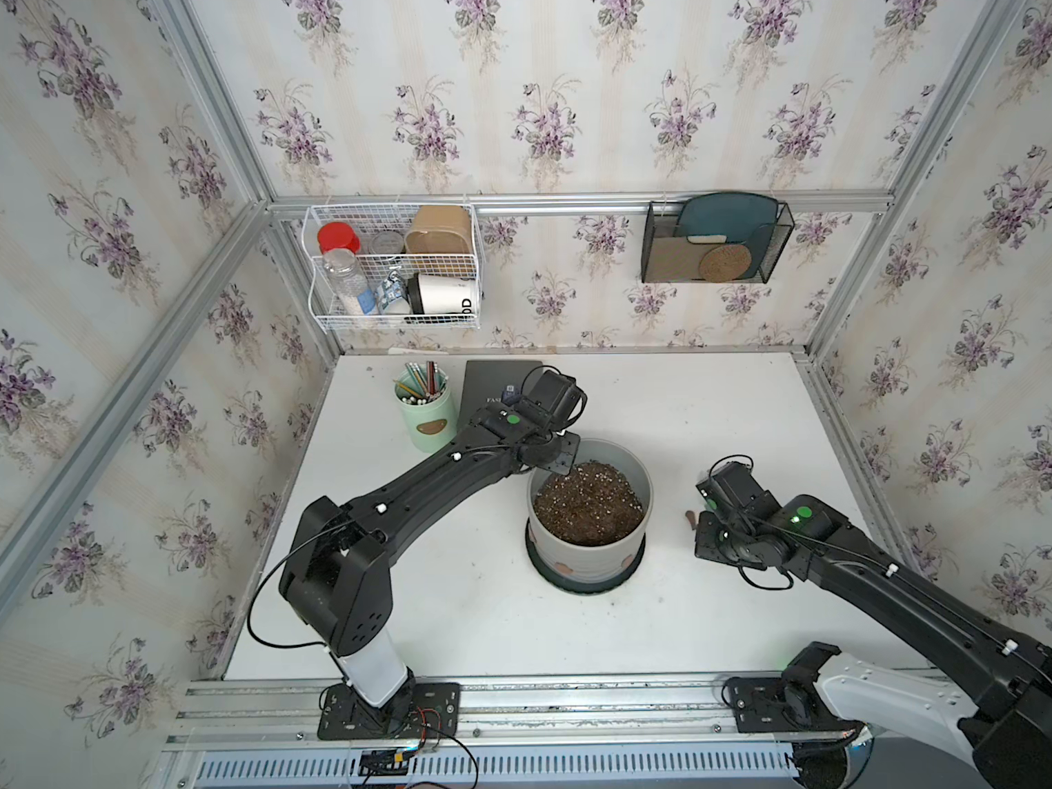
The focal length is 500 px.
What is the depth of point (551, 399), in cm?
64.9
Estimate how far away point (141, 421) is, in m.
0.699
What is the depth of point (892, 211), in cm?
96.6
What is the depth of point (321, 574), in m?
0.478
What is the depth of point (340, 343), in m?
1.240
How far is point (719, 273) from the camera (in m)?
1.010
